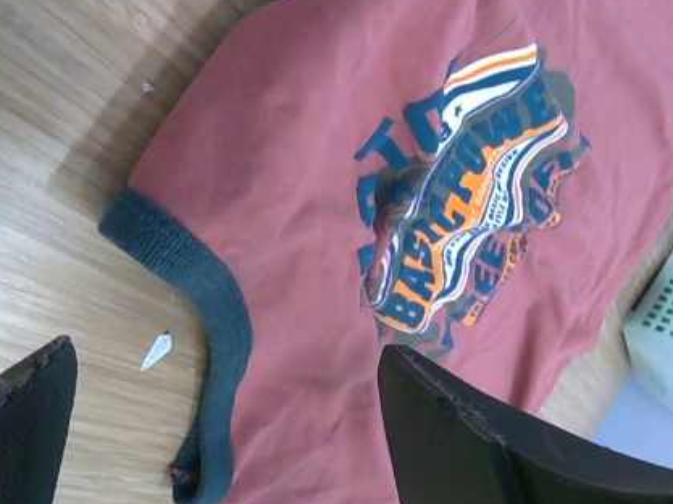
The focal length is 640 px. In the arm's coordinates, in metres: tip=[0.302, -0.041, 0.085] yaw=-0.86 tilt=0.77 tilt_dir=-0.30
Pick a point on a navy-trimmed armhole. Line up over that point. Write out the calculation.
Navy-trimmed armhole: at (137, 225)
Going straight down, the gripper lands at: (82, 240)
Offset right in the image ≈ 0.007 m
Offset up in the image ≈ 0.011 m
Image right, in the arm's axes = (cos(yaw), sin(yaw)) = (cos(-0.86), sin(-0.86)) = (0.652, -0.758)
Image up, in the arm's axes = (-sin(yaw), cos(yaw)) = (0.758, 0.652)
Move = offset right · image right + offset up · image up = 0.007 · (0.652, -0.758) + 0.011 · (0.758, 0.652) = (0.013, 0.002) m
Goal = tip + move = (0.302, -0.041) + (0.013, 0.002) = (0.315, -0.039) m
Length of the move = √(0.013² + 0.002²) = 0.013 m
Lined up before the move (within 0.02 m)? 0.013 < 0.02, so yes
